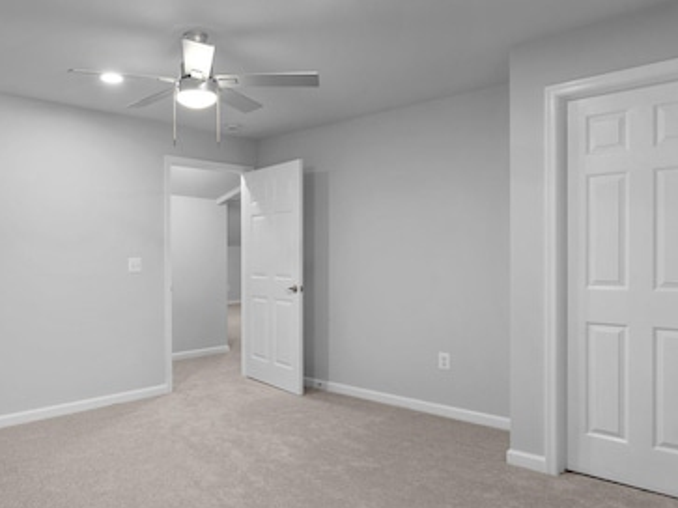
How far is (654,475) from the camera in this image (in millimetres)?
3244

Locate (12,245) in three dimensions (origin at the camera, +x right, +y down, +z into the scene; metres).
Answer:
(-2.45, -0.06, 3.94)

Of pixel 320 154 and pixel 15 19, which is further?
pixel 320 154

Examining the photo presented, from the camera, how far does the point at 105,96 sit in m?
4.06

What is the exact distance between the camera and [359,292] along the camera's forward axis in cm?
512

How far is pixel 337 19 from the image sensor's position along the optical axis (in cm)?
293

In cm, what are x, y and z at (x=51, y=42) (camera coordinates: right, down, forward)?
(-162, -120, 298)

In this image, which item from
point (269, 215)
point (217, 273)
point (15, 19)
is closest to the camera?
point (15, 19)

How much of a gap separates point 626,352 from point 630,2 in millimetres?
1794

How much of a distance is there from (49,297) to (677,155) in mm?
4160

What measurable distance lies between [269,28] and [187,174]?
445cm

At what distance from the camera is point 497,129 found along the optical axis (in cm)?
433

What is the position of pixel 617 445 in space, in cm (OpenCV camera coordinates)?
(149, 104, 335)

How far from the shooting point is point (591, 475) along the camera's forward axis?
11.3 feet

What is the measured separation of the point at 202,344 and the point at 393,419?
3378 mm

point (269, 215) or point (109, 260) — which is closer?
point (109, 260)

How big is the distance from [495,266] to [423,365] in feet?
3.30

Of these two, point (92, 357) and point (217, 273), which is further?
point (217, 273)

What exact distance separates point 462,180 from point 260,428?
241cm

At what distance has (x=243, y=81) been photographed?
2911 millimetres

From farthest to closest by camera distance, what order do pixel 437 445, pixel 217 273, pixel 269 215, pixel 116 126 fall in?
pixel 217 273 > pixel 269 215 > pixel 116 126 > pixel 437 445

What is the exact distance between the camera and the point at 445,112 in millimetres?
4573

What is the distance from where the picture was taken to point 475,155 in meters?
4.44
